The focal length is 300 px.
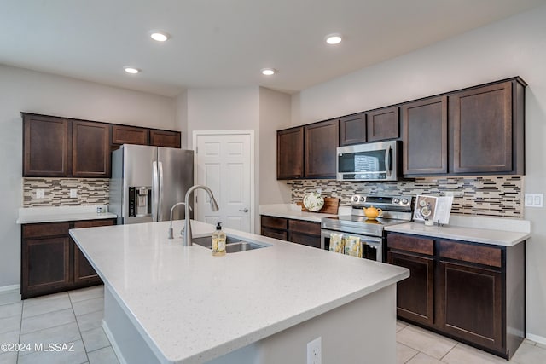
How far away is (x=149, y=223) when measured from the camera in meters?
2.88

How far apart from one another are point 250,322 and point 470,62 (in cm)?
318

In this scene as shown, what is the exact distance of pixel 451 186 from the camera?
2943 millimetres

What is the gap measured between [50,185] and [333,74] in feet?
13.0

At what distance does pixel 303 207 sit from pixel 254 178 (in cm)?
84

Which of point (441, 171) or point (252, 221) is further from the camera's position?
point (252, 221)

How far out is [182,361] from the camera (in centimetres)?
72

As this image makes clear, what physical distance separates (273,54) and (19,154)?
3312mm

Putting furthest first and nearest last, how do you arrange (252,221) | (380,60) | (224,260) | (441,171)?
(252,221) > (380,60) > (441,171) > (224,260)

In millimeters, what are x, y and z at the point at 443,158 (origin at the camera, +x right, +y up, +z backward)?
(1546, 217, -2723)

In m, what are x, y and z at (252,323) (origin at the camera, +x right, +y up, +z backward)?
(-0.06, -0.42, -0.89)

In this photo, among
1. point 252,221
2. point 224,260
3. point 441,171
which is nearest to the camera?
point 224,260

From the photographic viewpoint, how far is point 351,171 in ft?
11.5

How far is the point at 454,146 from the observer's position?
265 cm

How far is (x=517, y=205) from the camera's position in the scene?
8.34 feet

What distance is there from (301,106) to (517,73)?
2671 millimetres

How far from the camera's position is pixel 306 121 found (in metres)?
4.56

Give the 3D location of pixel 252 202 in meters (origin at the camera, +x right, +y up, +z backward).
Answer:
(-0.30, -0.30, -4.37)

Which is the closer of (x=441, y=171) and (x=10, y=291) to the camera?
(x=441, y=171)

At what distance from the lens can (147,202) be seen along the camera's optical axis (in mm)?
3805

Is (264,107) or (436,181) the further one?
(264,107)

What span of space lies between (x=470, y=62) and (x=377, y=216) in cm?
173

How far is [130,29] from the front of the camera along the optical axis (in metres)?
2.77
